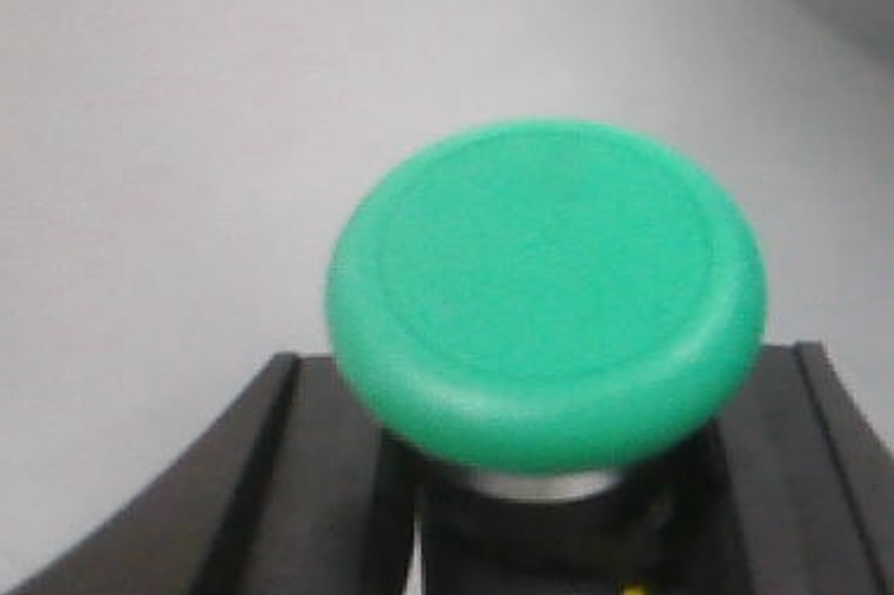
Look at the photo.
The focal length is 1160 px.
the green button width across:
4 cm
